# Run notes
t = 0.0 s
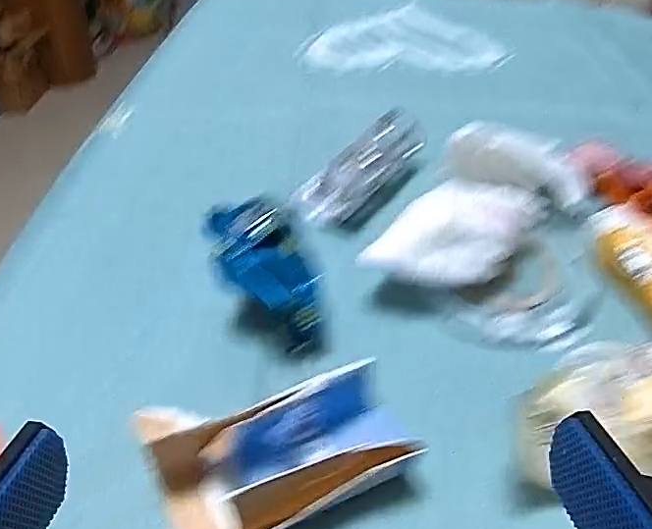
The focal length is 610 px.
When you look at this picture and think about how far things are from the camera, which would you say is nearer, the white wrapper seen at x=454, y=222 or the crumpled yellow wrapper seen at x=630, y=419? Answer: crumpled yellow wrapper
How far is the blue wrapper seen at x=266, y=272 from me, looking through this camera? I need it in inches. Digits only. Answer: 8.9
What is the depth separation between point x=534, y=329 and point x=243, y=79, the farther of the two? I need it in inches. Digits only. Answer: 7.1
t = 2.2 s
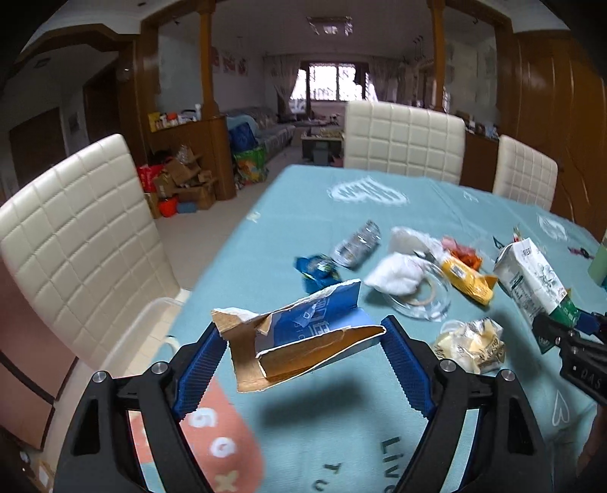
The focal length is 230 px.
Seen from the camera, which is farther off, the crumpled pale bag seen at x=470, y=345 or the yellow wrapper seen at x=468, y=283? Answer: yellow wrapper
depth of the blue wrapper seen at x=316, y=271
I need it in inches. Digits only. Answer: 8.7
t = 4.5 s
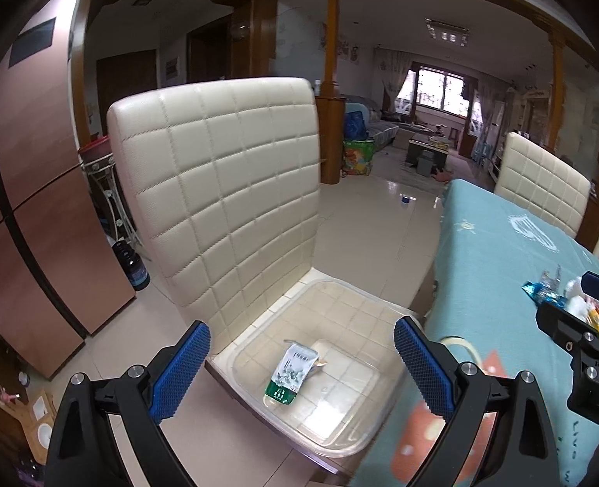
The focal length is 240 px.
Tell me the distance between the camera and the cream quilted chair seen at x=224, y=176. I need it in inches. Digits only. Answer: 13.4
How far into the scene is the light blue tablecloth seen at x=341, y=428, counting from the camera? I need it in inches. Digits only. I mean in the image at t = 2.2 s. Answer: 5.3
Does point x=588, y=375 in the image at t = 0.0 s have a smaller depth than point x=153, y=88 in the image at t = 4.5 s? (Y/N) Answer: Y
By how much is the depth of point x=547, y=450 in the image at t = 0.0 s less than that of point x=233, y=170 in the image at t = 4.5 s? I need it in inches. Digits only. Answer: 6.8
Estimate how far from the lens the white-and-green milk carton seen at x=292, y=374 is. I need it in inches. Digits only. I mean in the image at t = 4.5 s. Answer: 15.0
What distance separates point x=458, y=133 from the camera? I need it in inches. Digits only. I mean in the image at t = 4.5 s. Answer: 167.9
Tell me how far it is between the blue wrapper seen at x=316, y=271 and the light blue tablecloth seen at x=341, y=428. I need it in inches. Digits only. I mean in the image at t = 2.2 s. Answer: 5.6
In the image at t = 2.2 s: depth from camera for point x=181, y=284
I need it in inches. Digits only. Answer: 52.4
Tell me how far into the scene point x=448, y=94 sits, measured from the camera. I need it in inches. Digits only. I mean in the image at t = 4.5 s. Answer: 153.5
